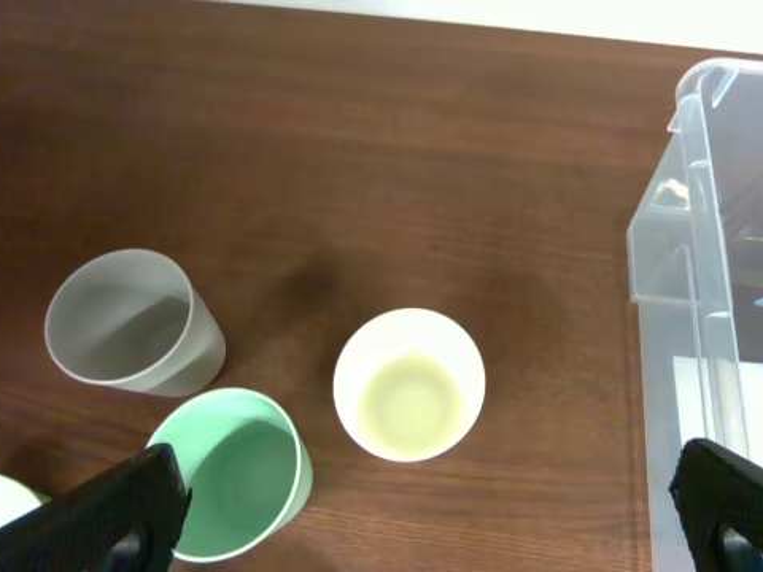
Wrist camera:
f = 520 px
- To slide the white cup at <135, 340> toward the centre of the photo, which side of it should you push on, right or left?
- Left
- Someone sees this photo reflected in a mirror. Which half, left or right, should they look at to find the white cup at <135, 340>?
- Right
